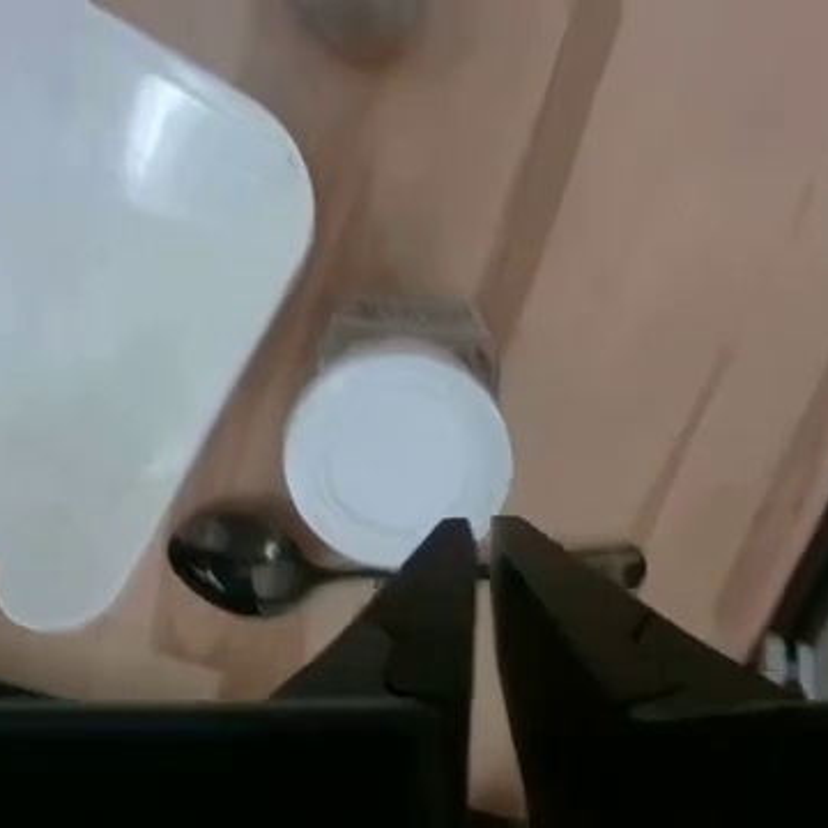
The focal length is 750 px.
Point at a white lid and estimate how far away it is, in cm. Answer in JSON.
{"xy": [396, 451], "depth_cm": 14.5}
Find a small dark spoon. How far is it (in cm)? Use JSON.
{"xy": [244, 564], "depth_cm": 26.4}
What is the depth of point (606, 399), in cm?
25.2
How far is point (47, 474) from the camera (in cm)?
23.3
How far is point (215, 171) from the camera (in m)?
0.231
